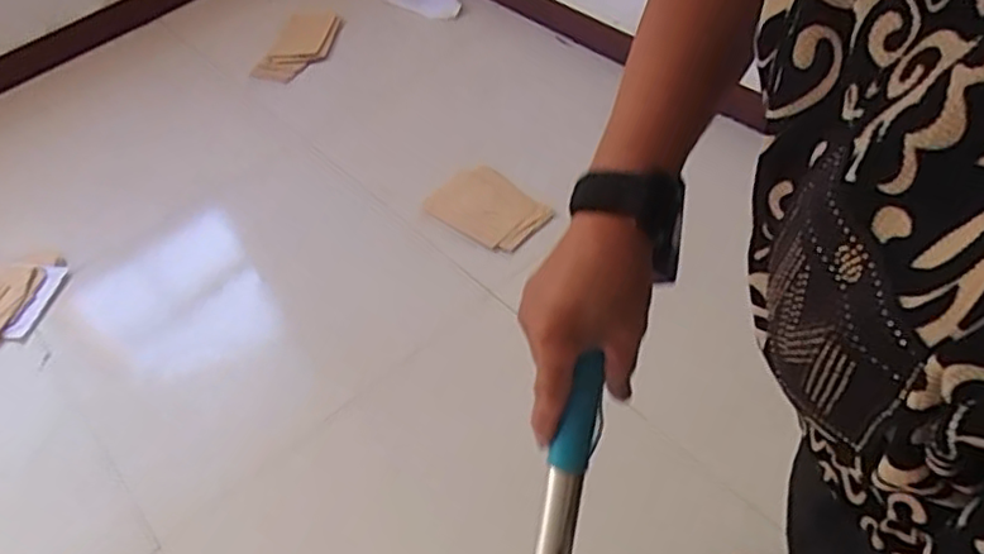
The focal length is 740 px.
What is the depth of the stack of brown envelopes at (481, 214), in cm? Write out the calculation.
Endpoints: (444, 182), (529, 238)
Real span ≈ 24.9 cm
Span in pixels = sqrt((529 - 444)^2 + (238 - 182)^2) = 102 px
Distance from the camera = focal length * real span / span in pixels = 740 * 24.9 / 102 = 180.6 cm
